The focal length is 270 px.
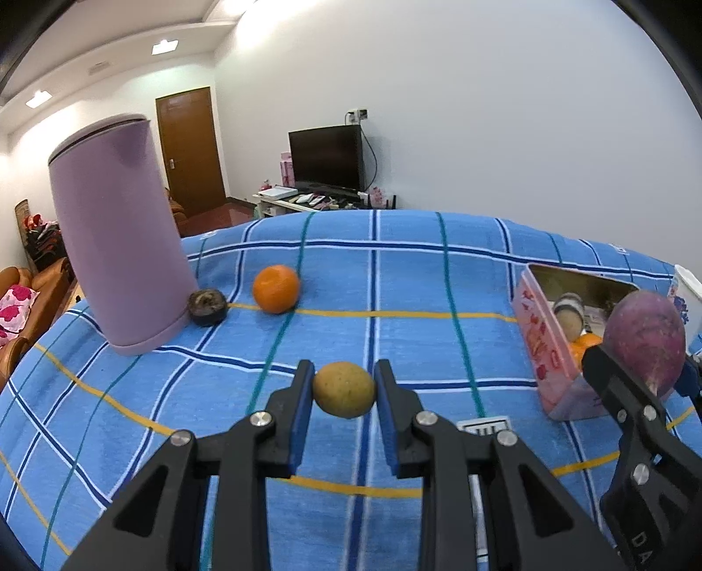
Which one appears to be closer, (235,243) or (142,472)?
(142,472)

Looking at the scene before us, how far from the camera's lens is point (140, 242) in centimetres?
19.1

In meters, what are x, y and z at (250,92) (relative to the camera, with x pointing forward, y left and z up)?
(2.245, 1.060, 2.381)

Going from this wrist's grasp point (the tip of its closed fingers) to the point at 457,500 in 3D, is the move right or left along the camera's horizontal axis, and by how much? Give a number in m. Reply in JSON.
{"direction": "right", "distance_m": 0.027}

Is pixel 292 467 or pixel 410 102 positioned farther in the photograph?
pixel 410 102

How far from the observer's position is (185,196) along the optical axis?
3441 millimetres

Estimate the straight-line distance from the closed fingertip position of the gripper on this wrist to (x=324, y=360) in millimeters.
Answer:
80

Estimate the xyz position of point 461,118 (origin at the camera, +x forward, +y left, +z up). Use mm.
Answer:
(1026, -596, 914)

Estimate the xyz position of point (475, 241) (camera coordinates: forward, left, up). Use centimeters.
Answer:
(27.0, -14.8, 6.7)

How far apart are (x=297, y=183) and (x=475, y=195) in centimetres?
143.4

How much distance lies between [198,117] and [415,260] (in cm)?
452.4

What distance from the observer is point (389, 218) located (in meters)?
0.298

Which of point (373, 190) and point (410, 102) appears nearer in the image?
point (410, 102)

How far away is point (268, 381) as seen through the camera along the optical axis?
189mm

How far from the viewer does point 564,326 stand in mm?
179

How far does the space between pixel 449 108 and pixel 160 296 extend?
4.828ft

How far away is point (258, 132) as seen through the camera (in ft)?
8.096

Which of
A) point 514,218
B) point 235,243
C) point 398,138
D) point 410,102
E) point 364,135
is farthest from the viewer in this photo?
point 364,135

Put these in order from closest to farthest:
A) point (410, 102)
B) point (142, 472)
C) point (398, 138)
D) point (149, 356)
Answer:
point (142, 472) → point (149, 356) → point (410, 102) → point (398, 138)

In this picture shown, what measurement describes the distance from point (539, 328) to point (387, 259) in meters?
0.166

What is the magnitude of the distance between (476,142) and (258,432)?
144.0 cm

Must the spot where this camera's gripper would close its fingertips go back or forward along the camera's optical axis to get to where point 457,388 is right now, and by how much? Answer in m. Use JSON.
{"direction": "forward", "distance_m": 0.045}

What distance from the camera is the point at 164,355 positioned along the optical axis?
8.43 inches

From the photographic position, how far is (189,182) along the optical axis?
3394 millimetres

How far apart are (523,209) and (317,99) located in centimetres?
167.0

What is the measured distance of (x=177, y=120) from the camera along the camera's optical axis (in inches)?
109.95

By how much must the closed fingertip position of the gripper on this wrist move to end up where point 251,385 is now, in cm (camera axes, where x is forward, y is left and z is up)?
(5.6, 6.9, -2.9)
